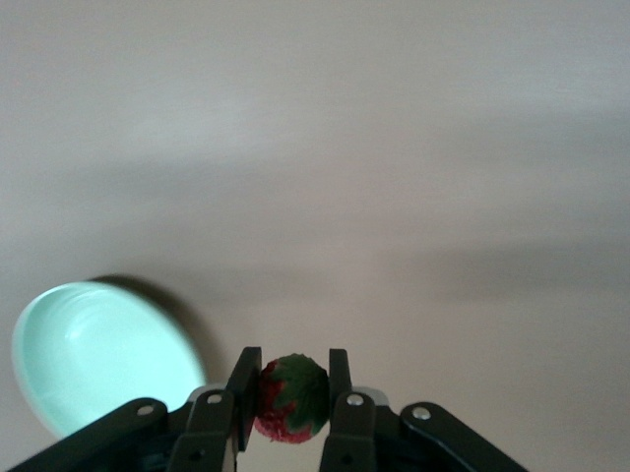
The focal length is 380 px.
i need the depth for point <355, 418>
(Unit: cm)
10.8
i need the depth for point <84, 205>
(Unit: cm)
33.7
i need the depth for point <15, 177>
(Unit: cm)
34.3
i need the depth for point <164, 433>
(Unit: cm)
10.7
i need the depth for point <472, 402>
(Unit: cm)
31.5
